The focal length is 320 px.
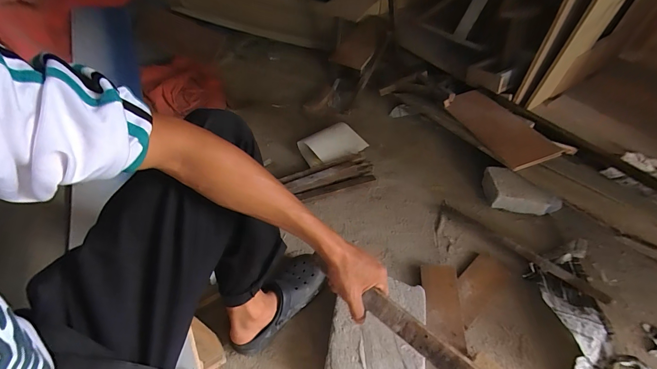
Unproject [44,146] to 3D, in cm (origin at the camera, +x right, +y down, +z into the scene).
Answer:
(-21.4, -2.8, 23.7)

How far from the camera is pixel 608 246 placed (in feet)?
2.86

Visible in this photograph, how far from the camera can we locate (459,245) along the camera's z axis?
0.89 meters

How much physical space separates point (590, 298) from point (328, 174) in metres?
0.75

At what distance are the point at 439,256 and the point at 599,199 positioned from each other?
18.58 inches

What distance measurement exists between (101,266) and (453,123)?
1024 mm

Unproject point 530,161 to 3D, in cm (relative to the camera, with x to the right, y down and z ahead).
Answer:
(61.0, -6.8, 95.6)

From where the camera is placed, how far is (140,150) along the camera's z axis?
0.30 meters

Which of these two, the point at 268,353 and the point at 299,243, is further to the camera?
the point at 299,243

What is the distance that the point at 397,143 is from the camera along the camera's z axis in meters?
1.16

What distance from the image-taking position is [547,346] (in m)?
0.70

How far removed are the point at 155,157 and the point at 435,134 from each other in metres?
1.04

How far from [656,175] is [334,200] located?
39.94 inches

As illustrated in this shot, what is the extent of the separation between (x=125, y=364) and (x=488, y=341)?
72.0cm

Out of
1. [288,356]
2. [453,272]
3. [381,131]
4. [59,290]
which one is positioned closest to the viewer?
[59,290]

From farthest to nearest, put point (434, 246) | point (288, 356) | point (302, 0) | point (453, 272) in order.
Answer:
point (302, 0)
point (434, 246)
point (453, 272)
point (288, 356)

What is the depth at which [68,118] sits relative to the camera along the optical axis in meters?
0.24

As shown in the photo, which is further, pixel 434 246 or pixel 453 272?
pixel 434 246

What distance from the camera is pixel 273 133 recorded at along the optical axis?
47.54 inches

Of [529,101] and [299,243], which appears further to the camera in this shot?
[529,101]

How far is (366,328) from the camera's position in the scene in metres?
0.68

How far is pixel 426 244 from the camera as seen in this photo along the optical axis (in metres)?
0.89

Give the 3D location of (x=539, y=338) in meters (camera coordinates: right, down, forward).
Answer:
(0.475, 0.347, 0.709)
